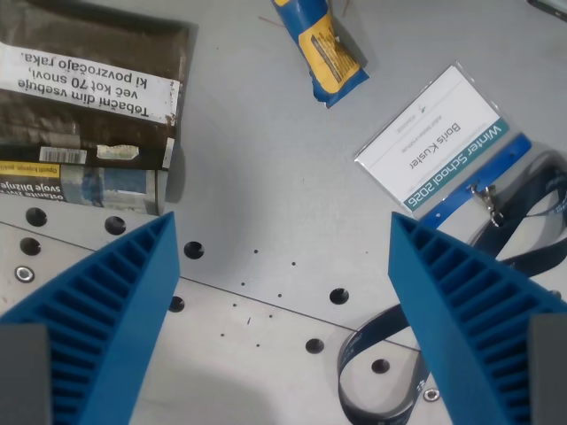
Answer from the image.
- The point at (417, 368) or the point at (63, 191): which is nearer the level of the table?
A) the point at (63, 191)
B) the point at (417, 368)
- B) the point at (417, 368)
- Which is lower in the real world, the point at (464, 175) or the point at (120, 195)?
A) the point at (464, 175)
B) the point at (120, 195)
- A) the point at (464, 175)
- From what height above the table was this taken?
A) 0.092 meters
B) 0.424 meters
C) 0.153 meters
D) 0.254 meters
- B) 0.424 meters
